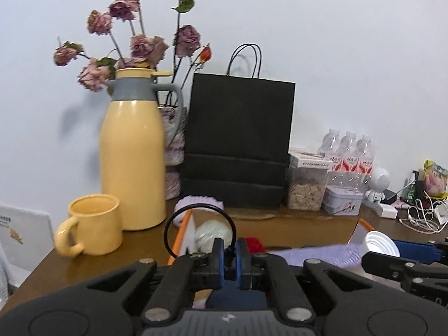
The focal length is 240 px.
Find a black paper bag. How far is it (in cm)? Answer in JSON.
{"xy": [238, 144], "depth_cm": 57.4}
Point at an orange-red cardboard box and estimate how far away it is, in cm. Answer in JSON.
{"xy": [182, 237], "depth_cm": 31.3}
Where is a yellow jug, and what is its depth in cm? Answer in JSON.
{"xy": [131, 163], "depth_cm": 40.9}
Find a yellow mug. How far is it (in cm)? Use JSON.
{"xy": [94, 225], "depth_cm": 33.4}
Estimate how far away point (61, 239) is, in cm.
29.0
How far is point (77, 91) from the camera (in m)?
0.608
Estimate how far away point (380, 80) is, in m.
0.625
